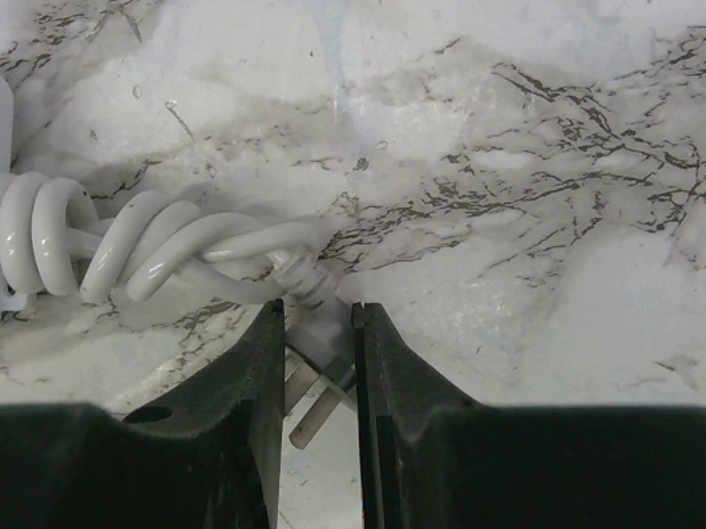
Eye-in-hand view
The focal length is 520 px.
Operator: Is pixel <7, 189> or pixel <504, 186> the nearer one? Reply in plain English.
Robot: Pixel <7, 189> is nearer the lens.
Operator: Let me know the depth of pixel <580, 113>. Reply in plain English.
Robot: Somewhere near 15.7 centimeters.
Operator: Estimate how far from the lens pixel <209, 204> is. Reply in plain English.
Robot: That's 15.9 centimeters.
Operator: How far are pixel <209, 204> and pixel <7, 189> from each other? Reply in plain English.
Robot: roughly 5.3 centimeters
